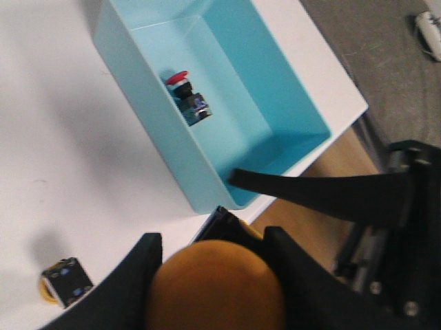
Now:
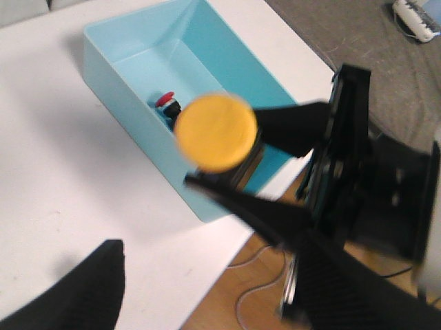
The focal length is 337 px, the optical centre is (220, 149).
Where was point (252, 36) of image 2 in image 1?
[274, 25]
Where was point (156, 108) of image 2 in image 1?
[167, 85]
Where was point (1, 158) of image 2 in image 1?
out of view
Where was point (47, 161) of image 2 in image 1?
[43, 126]
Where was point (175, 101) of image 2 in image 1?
[187, 82]
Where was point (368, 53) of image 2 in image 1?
[385, 64]
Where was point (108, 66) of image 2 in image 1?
[124, 33]
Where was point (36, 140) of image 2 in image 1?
[34, 100]
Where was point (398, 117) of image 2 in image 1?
[403, 134]
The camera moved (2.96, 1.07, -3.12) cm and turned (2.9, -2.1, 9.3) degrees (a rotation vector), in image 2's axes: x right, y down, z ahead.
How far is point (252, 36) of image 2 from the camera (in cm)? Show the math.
Match in image 1: (274, 25)
Lens distortion: small
With the camera's turn undone = (274, 25) rotated by (-2.9, 2.1, -9.3) degrees = (266, 35)
Shift in x = 266 - 252 = 14 px
Pixels from centre = 266 - 220 = 46 px
Depth = (focal length * move right - pixels from centre * move ahead) / shift = (337 * 2.96 - 46 * (-3.12)) / 14 = (997.52 - (-143.52)) / 14 = 1141.04 / 14 = 81.5 cm
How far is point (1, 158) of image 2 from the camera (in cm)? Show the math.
Match in image 1: out of view, so can't triangulate
Depth by eye: about 44.9 cm
